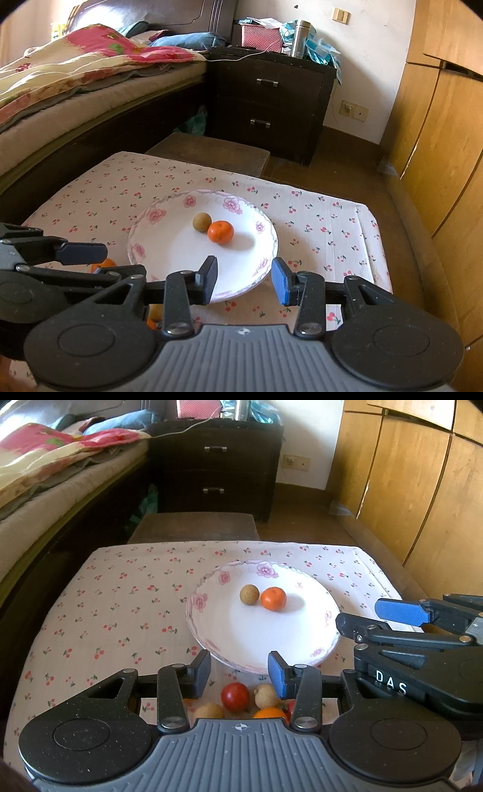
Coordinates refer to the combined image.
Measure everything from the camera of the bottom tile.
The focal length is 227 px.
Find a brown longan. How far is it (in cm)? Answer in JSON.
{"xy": [249, 594], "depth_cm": 28.9}
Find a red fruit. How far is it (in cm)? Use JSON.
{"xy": [234, 696], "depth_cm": 19.2}
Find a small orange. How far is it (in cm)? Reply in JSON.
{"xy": [273, 598], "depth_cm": 28.0}
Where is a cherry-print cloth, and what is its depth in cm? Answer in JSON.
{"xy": [105, 611], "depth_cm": 27.2}
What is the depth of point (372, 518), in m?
0.885
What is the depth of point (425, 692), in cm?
5.7
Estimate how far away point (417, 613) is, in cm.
13.3
